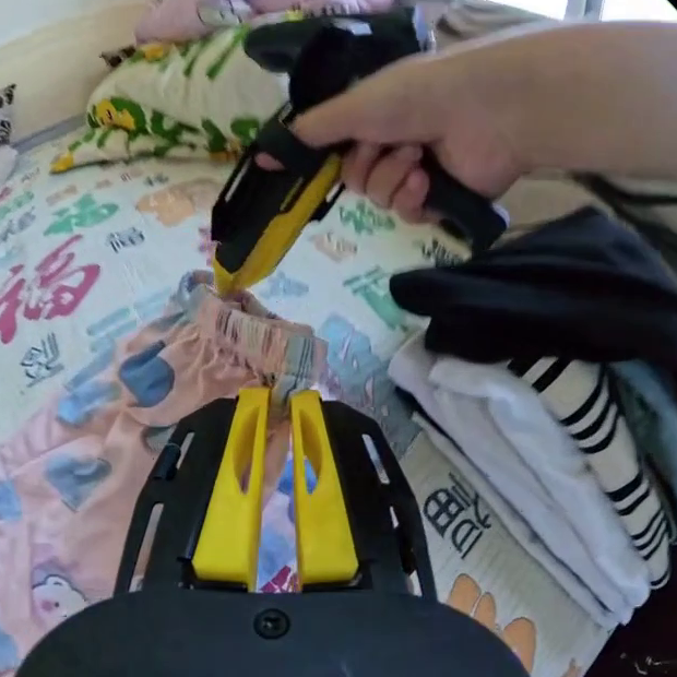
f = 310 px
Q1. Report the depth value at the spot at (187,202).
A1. Maybe 21.8 inches.

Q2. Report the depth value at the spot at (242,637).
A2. Maybe 1.3 inches.

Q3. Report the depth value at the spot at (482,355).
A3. Maybe 9.9 inches.

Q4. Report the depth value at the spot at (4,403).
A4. Maybe 8.4 inches.

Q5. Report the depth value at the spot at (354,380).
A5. Maybe 13.9 inches.

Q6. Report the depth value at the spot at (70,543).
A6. Maybe 6.2 inches.

